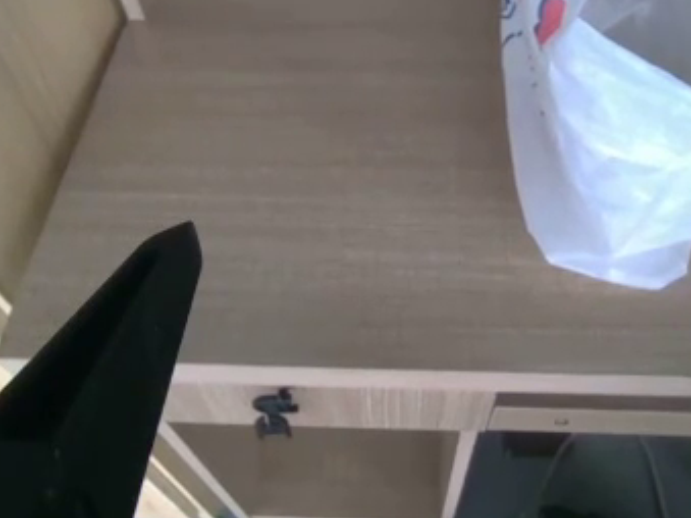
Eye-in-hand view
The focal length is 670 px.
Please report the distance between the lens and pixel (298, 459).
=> 37.4in
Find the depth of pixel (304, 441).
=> 37.8in
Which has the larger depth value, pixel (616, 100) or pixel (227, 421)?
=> pixel (227, 421)
